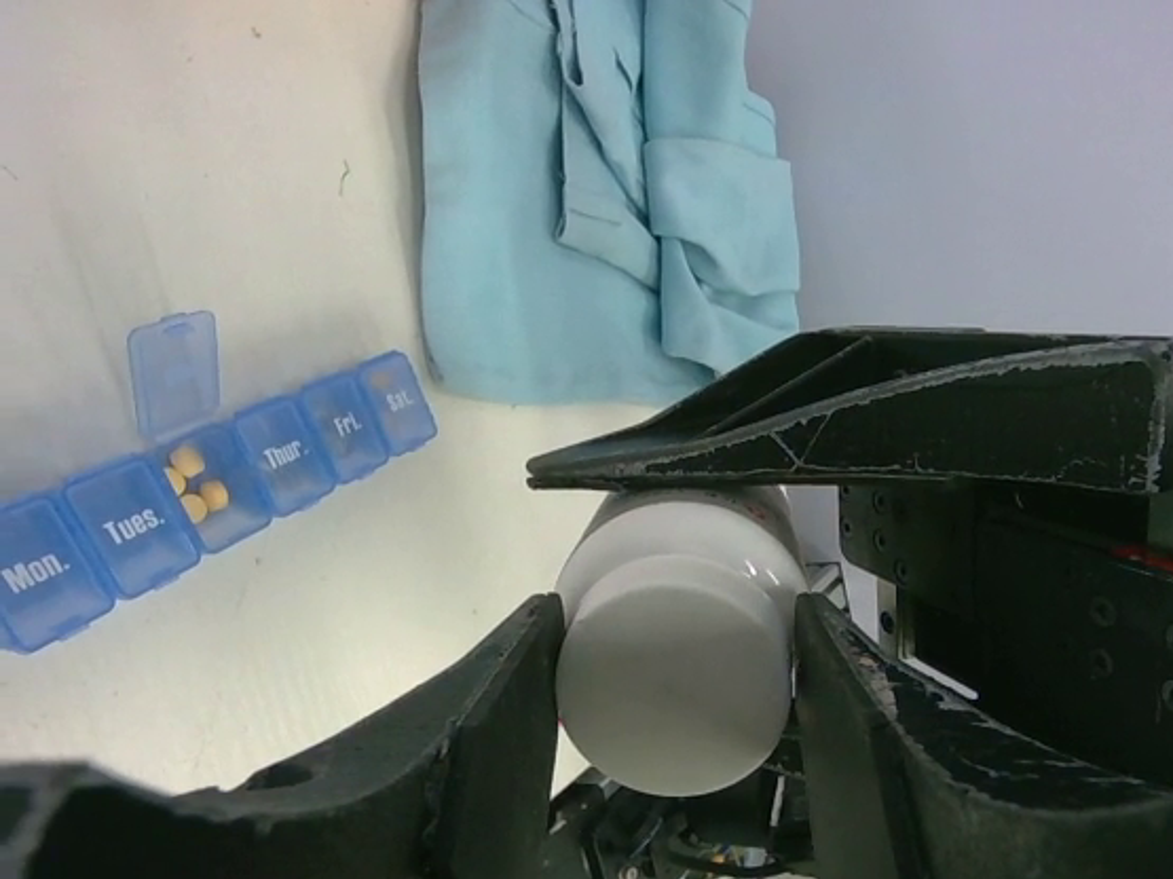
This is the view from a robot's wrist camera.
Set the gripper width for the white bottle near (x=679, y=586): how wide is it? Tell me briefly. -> The white bottle near (x=679, y=586) is roughly 0.036 m across.
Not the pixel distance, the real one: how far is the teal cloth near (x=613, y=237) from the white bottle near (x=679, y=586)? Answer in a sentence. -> Measured point to point, the teal cloth near (x=613, y=237) and the white bottle near (x=679, y=586) are 0.400 m apart.
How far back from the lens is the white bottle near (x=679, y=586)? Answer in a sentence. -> Relative to the camera, the white bottle near (x=679, y=586) sits at a depth of 0.130 m.
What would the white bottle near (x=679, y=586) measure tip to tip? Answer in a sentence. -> Along its longest axis, the white bottle near (x=679, y=586) measures 0.054 m.
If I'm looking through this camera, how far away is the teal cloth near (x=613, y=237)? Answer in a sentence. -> The teal cloth near (x=613, y=237) lies at roughly 0.489 m from the camera.
